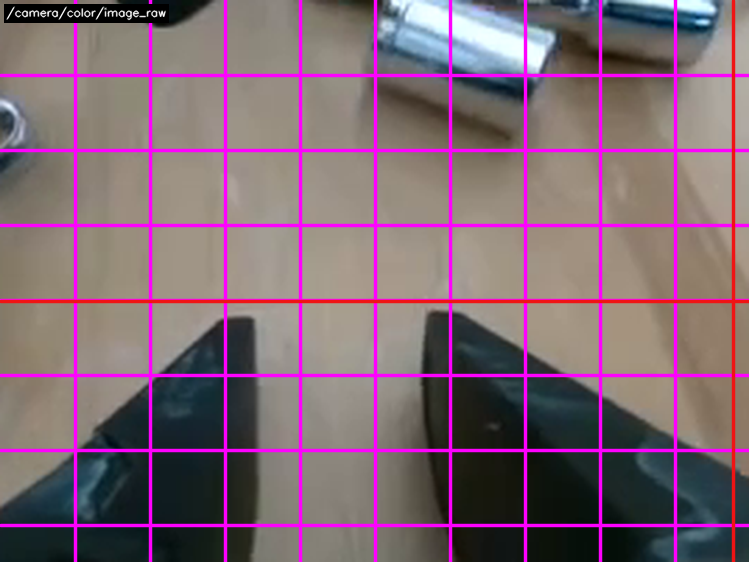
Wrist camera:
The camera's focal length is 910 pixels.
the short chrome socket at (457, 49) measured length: 1 in
